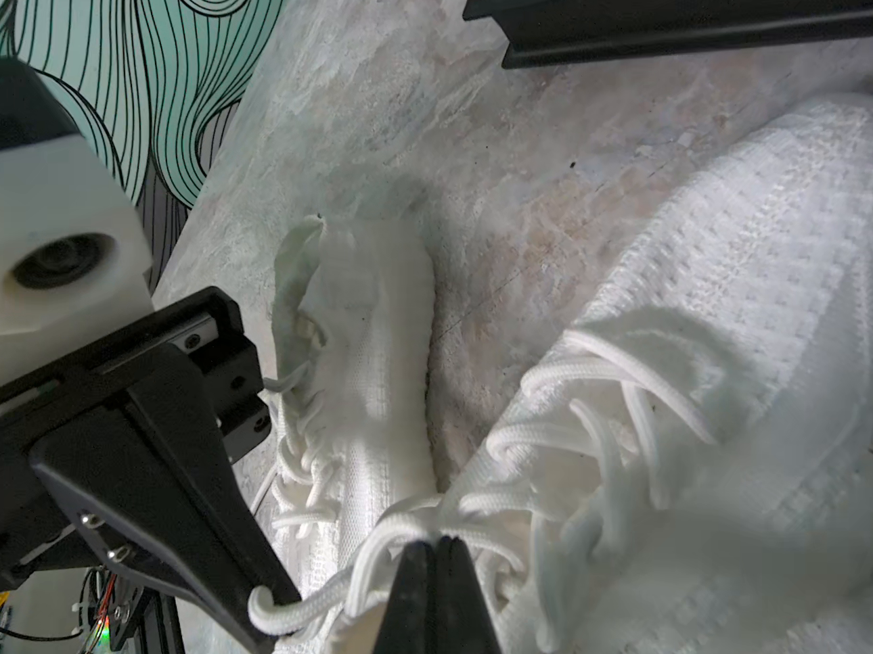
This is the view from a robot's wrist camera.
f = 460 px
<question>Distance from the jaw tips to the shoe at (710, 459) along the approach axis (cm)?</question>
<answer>2.0</answer>
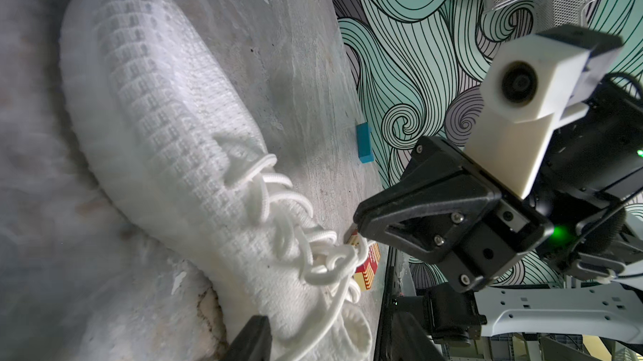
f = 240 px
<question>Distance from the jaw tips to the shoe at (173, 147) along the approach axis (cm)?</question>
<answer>3.1</answer>
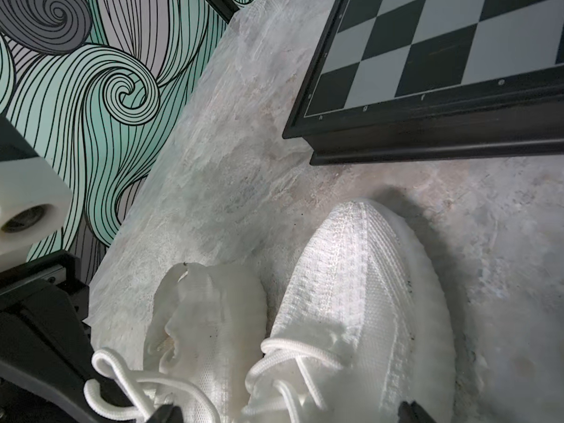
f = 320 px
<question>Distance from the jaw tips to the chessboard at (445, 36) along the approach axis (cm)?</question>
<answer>13.7</answer>
